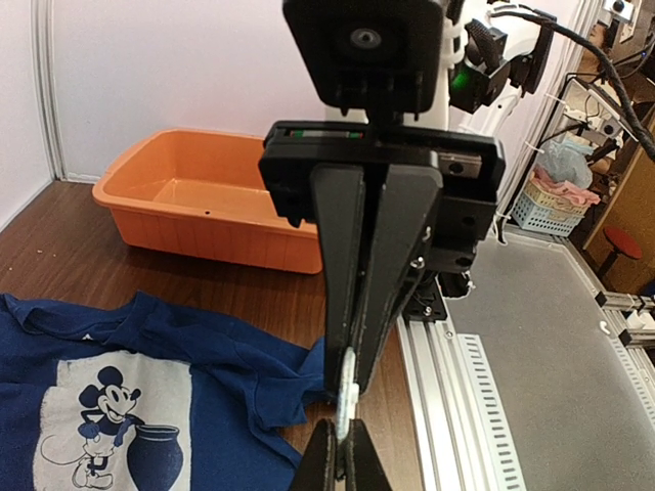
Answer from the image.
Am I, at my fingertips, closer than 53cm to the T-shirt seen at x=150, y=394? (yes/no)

Yes

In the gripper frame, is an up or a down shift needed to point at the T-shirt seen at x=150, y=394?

Down

